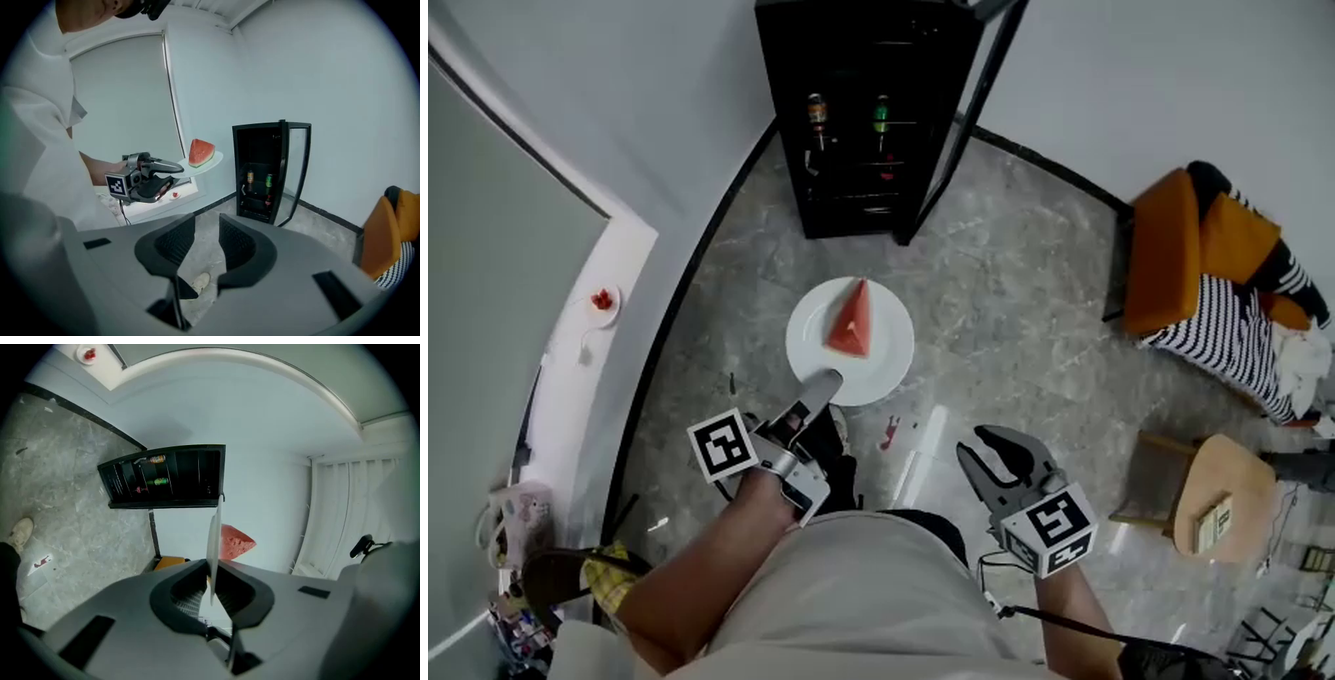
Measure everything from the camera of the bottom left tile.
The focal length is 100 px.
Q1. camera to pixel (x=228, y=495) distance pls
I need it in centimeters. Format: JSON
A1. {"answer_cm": 128.4}

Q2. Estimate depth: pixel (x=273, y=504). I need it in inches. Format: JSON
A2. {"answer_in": 50.8}

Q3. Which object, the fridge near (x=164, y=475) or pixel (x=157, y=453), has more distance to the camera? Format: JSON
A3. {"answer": "fridge near (x=164, y=475)"}

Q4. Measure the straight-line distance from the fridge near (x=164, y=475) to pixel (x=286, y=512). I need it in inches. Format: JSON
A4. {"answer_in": 66.8}

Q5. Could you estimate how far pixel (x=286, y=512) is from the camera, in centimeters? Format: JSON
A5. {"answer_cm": 130.6}

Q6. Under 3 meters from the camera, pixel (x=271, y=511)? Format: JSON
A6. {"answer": true}

